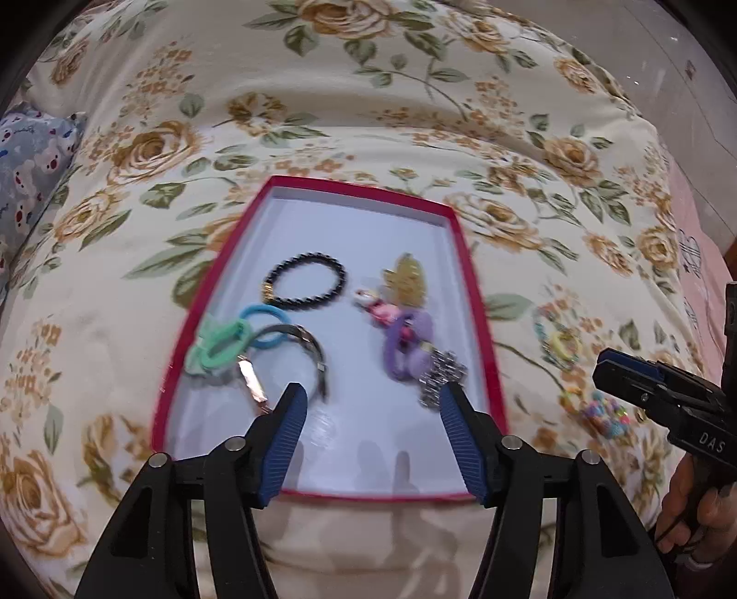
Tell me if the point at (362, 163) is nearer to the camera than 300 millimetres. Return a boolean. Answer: false
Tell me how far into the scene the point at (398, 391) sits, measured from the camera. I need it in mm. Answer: Somewhere near 190 millimetres.
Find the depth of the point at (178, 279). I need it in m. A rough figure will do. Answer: I'd estimate 0.20 metres.
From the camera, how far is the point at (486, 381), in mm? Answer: It's roughly 194 millimetres from the lens.
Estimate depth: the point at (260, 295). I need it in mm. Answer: Close to 212 millimetres.
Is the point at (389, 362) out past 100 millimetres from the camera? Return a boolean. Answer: true
